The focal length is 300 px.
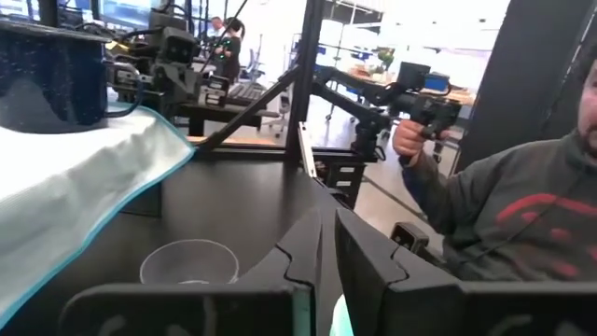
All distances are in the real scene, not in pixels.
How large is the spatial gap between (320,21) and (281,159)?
0.352 metres

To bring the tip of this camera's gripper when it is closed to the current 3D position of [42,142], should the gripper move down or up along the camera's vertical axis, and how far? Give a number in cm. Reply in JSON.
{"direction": "up", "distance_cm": 4.3}

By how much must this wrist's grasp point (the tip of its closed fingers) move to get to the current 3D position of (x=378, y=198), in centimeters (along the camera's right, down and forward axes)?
(79.2, 26.6, 302.6)

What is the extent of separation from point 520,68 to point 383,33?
2.895 m

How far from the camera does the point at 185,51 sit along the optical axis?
500 mm

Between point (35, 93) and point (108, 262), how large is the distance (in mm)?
193

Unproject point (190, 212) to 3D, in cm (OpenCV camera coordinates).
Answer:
(-17.5, 6.6, 47.7)

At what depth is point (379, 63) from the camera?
4304 mm

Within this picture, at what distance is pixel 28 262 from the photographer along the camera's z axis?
20.6 cm

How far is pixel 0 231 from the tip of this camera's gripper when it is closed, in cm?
20.5

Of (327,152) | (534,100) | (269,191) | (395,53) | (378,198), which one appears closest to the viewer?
(269,191)

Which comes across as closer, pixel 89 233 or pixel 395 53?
pixel 89 233

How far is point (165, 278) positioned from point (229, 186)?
0.347 meters

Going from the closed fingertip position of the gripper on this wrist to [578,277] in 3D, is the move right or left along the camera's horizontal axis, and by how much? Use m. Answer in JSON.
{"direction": "right", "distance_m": 0.448}

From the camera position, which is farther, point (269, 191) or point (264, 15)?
point (264, 15)

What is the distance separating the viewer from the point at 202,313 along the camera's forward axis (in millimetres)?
36

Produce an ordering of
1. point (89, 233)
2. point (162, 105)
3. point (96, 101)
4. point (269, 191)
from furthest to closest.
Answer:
1. point (269, 191)
2. point (162, 105)
3. point (96, 101)
4. point (89, 233)

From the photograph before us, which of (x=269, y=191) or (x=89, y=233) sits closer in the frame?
(x=89, y=233)

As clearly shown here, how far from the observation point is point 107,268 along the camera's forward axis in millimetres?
336

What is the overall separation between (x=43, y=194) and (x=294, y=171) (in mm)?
552

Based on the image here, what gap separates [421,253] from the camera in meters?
0.424

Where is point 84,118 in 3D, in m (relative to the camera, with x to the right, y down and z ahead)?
(-0.214, -0.052, 0.295)

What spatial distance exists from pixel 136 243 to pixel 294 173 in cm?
39.9

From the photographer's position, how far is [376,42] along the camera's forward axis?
168.35 inches

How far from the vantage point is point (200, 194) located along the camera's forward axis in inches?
21.32

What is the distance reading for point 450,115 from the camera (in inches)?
23.14

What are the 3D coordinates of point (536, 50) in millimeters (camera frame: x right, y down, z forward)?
(1241, -631, 1570)
